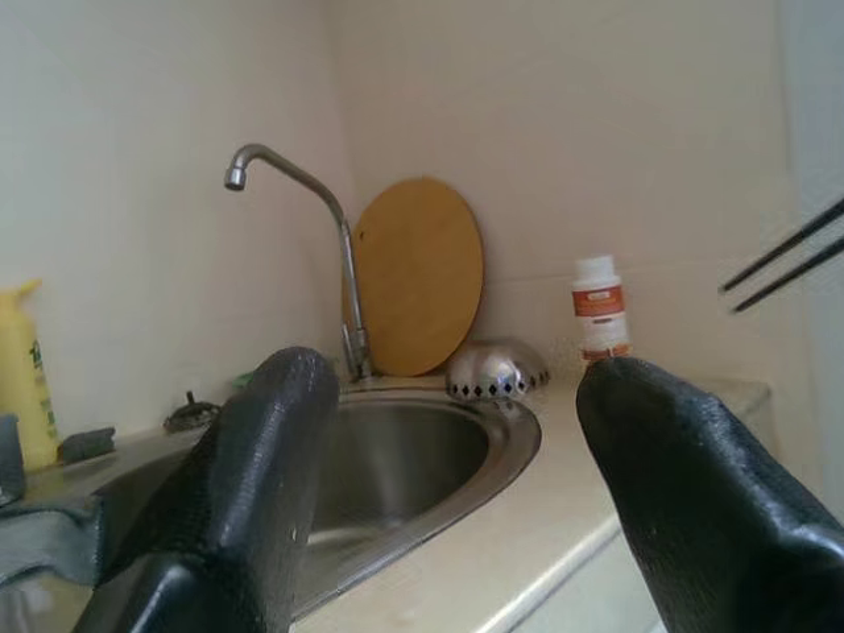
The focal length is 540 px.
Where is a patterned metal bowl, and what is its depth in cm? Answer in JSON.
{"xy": [493, 372], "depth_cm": 58.7}
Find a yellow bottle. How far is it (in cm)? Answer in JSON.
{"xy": [27, 377], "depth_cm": 56.9}
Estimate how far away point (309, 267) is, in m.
0.87
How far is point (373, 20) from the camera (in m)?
0.84
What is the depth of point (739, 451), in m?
0.06
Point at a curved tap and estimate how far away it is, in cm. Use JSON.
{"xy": [347, 256], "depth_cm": 80.9}
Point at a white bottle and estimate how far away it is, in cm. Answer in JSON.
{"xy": [600, 307], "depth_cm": 52.9}
